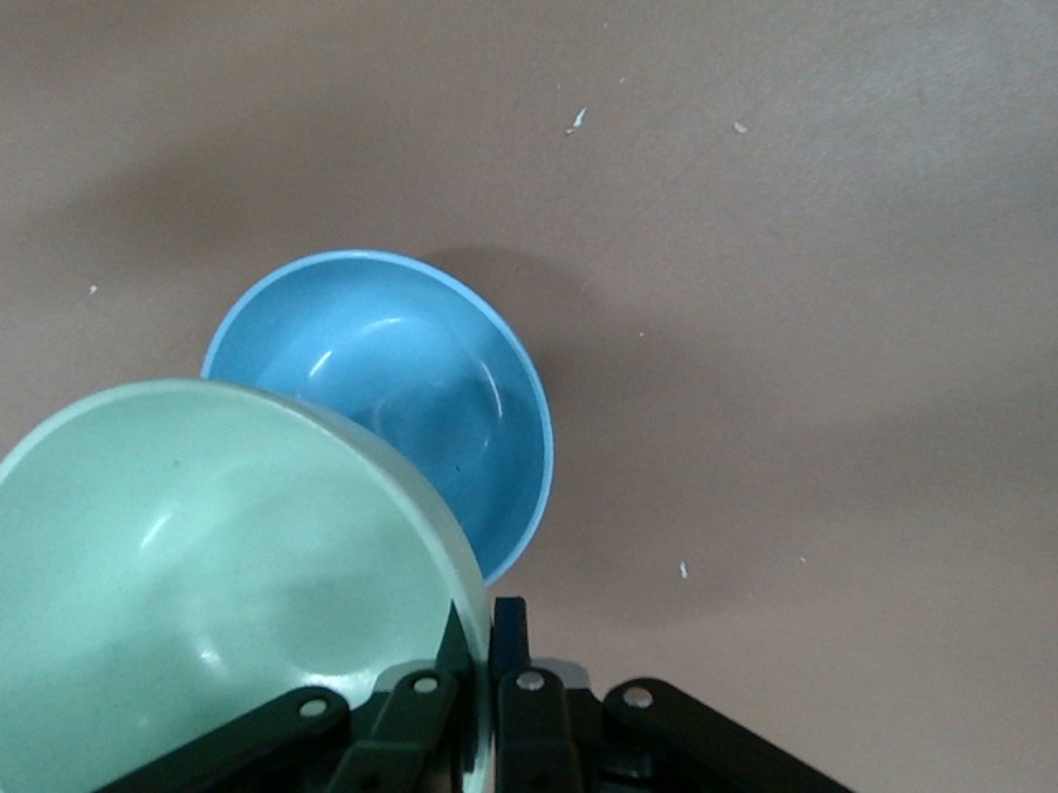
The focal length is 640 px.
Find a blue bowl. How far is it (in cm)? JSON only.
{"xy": [404, 389], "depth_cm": 26.8}
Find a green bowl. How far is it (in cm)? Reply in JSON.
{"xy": [199, 580], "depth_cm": 17.8}
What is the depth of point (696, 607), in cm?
27.6
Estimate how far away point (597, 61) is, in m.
0.236
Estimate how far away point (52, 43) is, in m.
0.277
